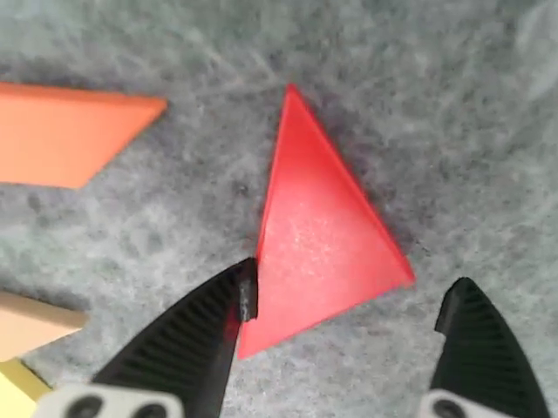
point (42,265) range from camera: 0.13 m
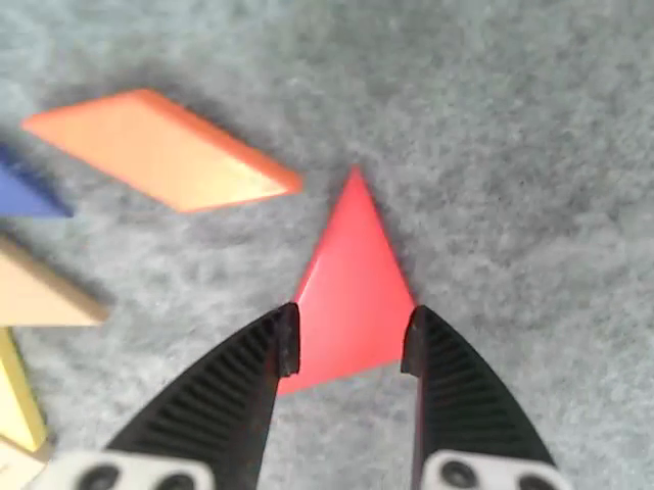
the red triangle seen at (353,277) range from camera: 0.15 m
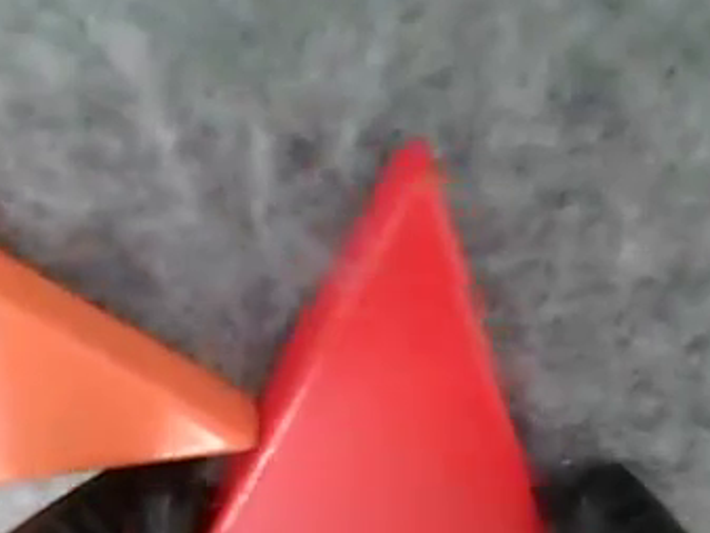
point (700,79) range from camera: 0.09 m
